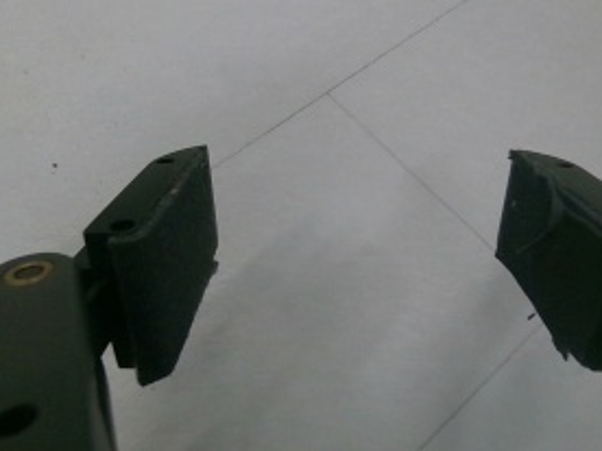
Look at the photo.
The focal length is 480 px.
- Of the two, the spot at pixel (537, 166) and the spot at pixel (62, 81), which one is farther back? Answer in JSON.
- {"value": "spot at pixel (62, 81)"}
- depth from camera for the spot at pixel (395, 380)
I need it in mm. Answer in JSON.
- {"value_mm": 116}
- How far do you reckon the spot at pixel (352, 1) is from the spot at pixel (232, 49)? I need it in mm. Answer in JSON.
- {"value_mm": 48}
